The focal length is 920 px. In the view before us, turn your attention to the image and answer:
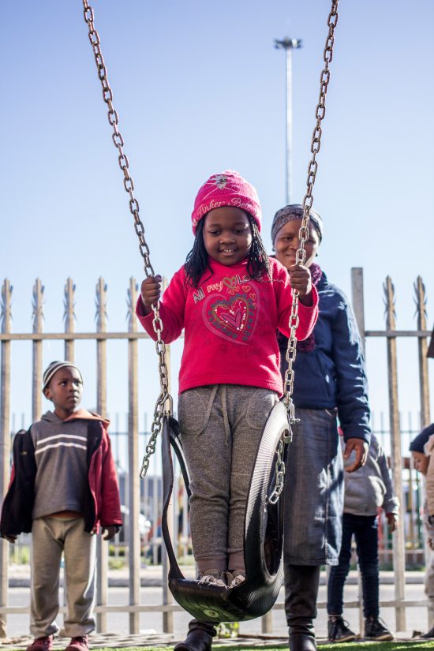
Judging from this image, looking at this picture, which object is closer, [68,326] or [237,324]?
[237,324]

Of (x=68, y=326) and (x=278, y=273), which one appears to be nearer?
(x=278, y=273)

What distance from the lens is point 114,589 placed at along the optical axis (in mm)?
12727

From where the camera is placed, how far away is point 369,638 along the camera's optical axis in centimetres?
589

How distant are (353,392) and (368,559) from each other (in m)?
2.27

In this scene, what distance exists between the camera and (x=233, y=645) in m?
5.51

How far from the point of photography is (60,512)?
5.39 m

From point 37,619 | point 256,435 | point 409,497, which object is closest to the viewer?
point 256,435

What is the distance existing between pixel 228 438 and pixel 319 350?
955 millimetres

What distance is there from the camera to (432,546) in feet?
19.7

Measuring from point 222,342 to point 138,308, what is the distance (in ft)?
1.44

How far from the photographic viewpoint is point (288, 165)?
23922 mm

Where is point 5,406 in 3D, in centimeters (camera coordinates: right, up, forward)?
(-157, -61, 684)

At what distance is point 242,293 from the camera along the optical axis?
3.68 metres

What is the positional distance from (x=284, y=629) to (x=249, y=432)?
483 cm

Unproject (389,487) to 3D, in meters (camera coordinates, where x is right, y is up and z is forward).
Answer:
(1.19, -1.11, 6.32)

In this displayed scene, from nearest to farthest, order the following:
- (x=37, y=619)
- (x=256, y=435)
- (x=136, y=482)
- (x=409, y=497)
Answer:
(x=256, y=435) → (x=37, y=619) → (x=136, y=482) → (x=409, y=497)

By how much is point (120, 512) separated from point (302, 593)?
73.6 inches

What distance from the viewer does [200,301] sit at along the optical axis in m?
3.71

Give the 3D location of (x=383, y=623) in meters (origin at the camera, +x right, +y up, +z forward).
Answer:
(1.09, -1.96, 6.02)

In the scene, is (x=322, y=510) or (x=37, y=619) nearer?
(x=322, y=510)

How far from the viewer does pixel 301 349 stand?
426 cm

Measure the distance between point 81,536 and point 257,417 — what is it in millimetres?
2286
